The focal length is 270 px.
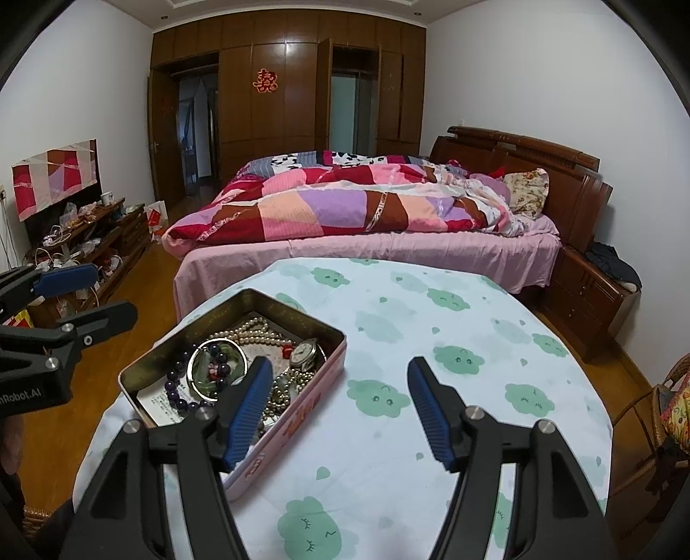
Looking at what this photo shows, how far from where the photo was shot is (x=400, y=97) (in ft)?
8.73

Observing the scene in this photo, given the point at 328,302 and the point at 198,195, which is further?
the point at 198,195

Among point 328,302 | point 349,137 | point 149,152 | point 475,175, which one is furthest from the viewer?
point 349,137

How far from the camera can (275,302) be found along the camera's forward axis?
0.31 m

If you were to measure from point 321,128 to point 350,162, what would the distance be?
1215 mm

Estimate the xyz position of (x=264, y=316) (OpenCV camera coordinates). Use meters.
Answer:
(-0.094, 0.030, 0.335)

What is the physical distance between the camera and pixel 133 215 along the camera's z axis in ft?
5.19

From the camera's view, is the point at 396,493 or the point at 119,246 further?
the point at 119,246

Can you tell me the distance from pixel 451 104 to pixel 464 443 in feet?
11.12

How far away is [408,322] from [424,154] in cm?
347.9

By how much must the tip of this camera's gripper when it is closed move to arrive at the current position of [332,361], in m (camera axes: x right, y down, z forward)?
(-0.005, 0.027, 0.115)

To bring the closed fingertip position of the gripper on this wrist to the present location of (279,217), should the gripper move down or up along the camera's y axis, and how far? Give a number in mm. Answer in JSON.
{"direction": "up", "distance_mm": 306}

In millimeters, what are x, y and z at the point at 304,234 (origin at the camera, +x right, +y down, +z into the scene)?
(-112, -209, 910)

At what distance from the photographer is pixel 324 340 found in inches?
11.39

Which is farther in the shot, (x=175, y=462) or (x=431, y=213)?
(x=431, y=213)

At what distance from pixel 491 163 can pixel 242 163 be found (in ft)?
8.91

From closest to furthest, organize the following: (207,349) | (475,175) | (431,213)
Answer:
(207,349), (431,213), (475,175)

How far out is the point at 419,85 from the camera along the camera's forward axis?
259.7cm

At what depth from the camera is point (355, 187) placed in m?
1.08

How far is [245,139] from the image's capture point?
2.65 metres

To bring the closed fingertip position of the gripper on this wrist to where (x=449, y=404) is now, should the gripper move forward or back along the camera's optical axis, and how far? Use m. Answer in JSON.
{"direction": "back", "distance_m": 0.049}

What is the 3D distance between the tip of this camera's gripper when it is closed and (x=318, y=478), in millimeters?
129

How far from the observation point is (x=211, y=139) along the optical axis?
149.51 inches

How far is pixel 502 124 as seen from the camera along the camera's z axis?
1667mm

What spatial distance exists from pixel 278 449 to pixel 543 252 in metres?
1.54

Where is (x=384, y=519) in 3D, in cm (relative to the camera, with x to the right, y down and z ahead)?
(3.7, 17.8, 15.0)

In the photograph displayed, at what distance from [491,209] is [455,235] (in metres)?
0.34
